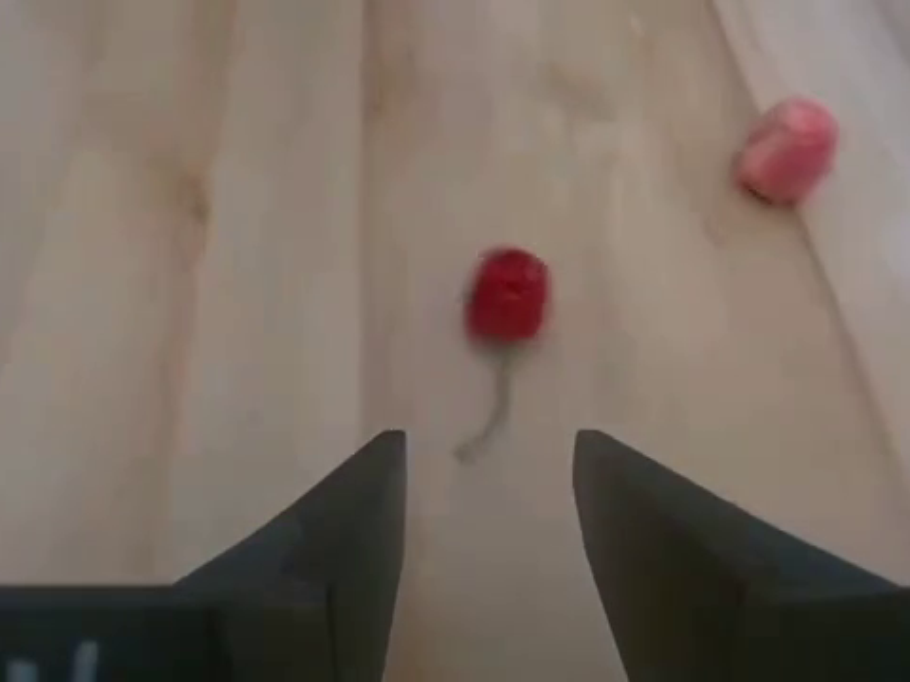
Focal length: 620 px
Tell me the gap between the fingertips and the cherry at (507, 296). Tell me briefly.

The gap is 5.5 centimeters.

